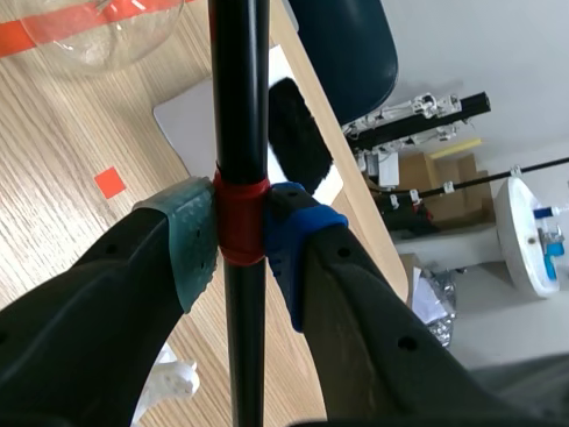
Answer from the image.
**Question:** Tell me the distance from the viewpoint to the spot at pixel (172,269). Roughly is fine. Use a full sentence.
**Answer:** The camera sees the spot at pixel (172,269) at a depth of 0.1 metres.

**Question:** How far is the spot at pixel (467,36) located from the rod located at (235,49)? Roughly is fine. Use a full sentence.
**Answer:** The Euclidean distance from the spot at pixel (467,36) to the rod located at (235,49) measures 1.8 metres.

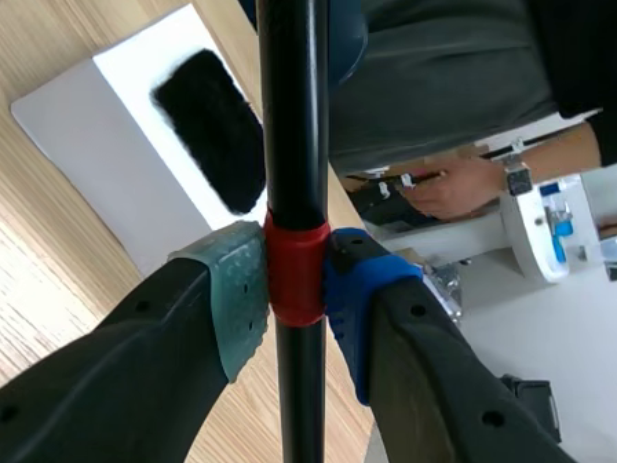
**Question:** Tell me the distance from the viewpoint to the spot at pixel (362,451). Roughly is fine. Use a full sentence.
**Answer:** The camera sees the spot at pixel (362,451) at a depth of 0.6 metres.

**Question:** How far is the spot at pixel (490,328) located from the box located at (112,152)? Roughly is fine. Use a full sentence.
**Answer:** The Euclidean distance from the spot at pixel (490,328) to the box located at (112,152) measures 2.6 metres.

